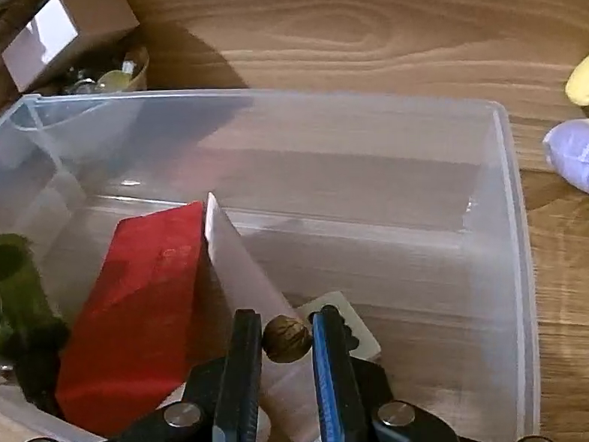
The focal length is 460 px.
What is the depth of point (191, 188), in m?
0.253
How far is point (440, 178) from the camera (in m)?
0.203
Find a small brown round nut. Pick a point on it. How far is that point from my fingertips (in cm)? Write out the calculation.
Where the fingertips would meet: at (284, 339), depth: about 12.9 cm
Small brown round nut: at (286, 341), depth: about 12.5 cm
Forward = object depth - fingertip depth = 12.5 - 12.9 = -0.4 cm
Right of the fingertips: about 0.1 cm
Down from the fingertips: about 0.0 cm
Total distance = sqrt(forward^2 + right^2 + down^2) = sqrt((-0.4)^2 + 0.1^2 + 0.0^2) = 0.4 cm
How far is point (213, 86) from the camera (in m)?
0.336
